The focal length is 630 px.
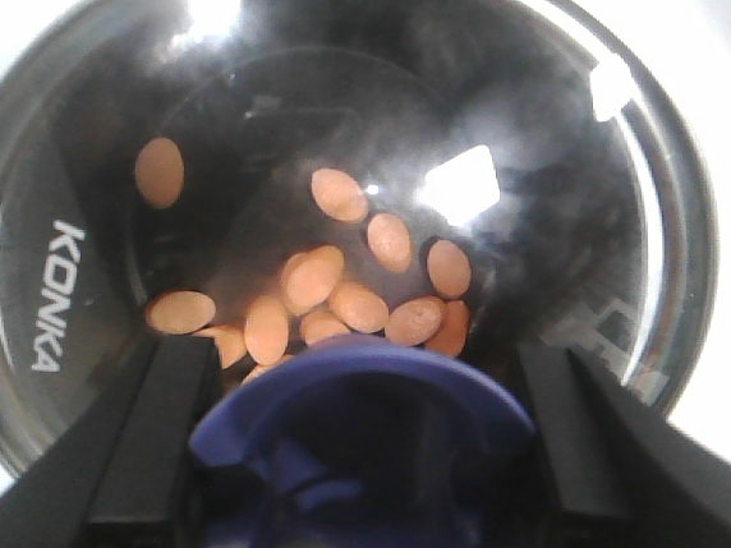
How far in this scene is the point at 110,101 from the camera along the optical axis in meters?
0.220

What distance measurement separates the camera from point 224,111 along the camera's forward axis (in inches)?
9.12

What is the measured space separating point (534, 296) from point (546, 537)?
0.178 meters

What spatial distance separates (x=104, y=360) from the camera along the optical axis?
0.237 m

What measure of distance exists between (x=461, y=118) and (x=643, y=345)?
11.0cm

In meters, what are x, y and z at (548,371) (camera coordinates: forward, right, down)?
(0.107, 0.031, 0.016)

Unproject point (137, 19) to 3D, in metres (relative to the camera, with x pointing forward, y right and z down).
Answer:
(0.215, -0.079, -0.088)

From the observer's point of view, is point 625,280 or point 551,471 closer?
point 551,471

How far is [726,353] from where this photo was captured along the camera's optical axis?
0.945 ft

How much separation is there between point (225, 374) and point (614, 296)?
6.06 inches

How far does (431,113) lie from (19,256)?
158 mm

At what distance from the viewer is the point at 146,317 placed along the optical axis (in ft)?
0.796

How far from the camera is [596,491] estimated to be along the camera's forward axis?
8.5 cm

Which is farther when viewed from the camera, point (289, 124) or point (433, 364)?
point (289, 124)

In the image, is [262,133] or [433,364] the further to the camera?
[262,133]

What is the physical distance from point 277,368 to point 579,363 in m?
0.051

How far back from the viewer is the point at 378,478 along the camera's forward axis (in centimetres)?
9.6

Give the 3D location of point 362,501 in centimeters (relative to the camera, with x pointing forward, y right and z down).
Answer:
(9.7, -0.1, 3.4)

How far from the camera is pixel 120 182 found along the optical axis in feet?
0.753

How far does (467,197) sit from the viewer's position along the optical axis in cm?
25.1

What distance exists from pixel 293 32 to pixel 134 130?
0.068m
